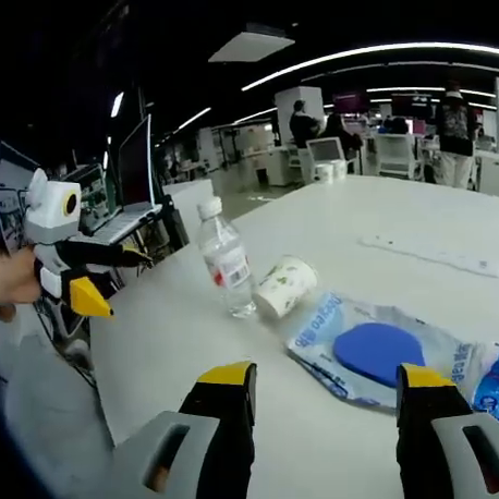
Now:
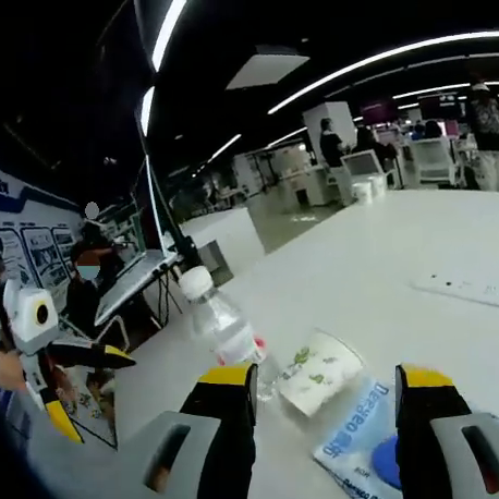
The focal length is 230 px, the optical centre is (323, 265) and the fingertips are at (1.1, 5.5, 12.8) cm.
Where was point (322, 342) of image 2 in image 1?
[290, 260]
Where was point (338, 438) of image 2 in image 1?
[305, 333]
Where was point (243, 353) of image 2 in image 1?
[236, 266]
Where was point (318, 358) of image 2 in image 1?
[287, 271]
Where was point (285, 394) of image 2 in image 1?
[264, 295]
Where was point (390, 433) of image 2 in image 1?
[345, 329]
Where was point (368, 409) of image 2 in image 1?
[327, 312]
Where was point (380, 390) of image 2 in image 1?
[335, 300]
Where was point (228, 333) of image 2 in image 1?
[227, 248]
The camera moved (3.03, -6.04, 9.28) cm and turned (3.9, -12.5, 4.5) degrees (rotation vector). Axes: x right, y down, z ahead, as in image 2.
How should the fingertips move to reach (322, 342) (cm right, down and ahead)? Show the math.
Match in image 1: (290, 260)
Lens distortion: small
With the camera's turn undone = (290, 260) rotated by (-3.9, 12.5, -4.5) degrees = (341, 276)
Disparity in y = 276 - 342 = -66 px
Pixels from centre = 276 - 265 = 11 px
Depth = (focal length × move down - pixels from centre × move ahead) / disparity = (230 × (-6.04) - 11 × 9.28) / (-66) = (-1389.2 - 102.08) / (-66) = -1491.28 / (-66) = 22.6 cm
Right of the camera ≈ -0.2 cm
Down from the camera ≈ 7.8 cm
From the fingertips = (right, down, depth) - fingertips = (-0.2, 7.8, 22.6) - (1.1, 5.5, 12.8) = (-1.3, 2.3, 9.8) cm
Between the fingers? no
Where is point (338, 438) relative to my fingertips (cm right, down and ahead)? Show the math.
Match in image 1: (305, 333)
Lens distortion: too large to triangulate
Estimated depth ≈ 17.0 cm
Right of the camera ≈ 1.3 cm
Down from the camera ≈ 16.1 cm
From the fingertips = (right, down, depth) - fingertips = (1.3, 16.1, 17.0) - (1.1, 5.5, 12.8) = (0.2, 10.6, 4.2) cm
Between the fingers? no
